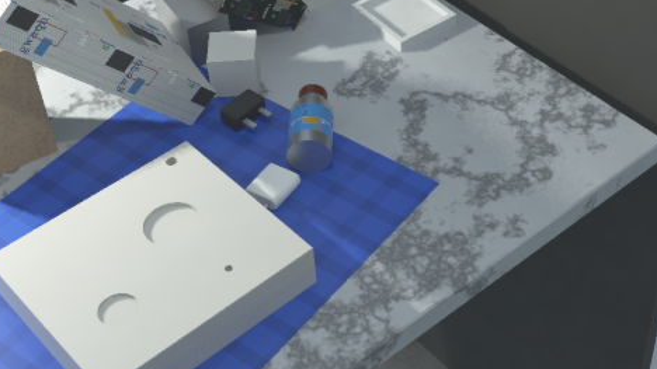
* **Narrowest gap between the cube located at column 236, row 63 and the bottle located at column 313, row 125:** 5.2 cm
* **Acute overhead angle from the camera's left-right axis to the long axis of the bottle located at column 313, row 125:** 88°
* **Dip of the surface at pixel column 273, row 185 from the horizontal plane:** 1°
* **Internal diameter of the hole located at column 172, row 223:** 5.3 cm
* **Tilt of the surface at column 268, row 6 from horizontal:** 90°
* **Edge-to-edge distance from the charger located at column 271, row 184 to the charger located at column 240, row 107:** 5.6 cm
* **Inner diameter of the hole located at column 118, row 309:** 3.5 cm
